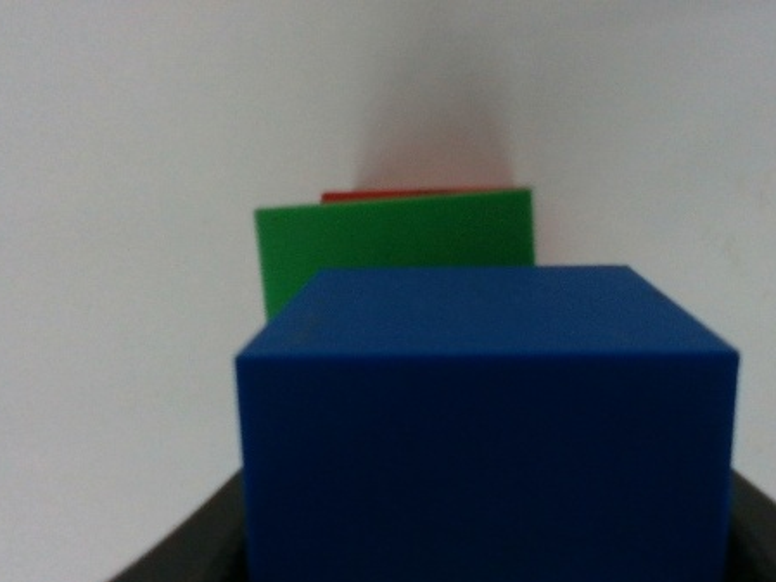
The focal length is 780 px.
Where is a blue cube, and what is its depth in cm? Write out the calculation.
Location: (488, 406)
Edges: (242, 443), (730, 443)
Apparent size = 730 - 242 = 488 px
Real size ≈ 5.5 cm
Depth = focal length · real size / apparent size = 780 · 5.5 / 488 = 8.8 cm
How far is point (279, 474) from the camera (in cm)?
8.8
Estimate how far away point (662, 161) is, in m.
0.226
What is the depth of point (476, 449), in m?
0.087
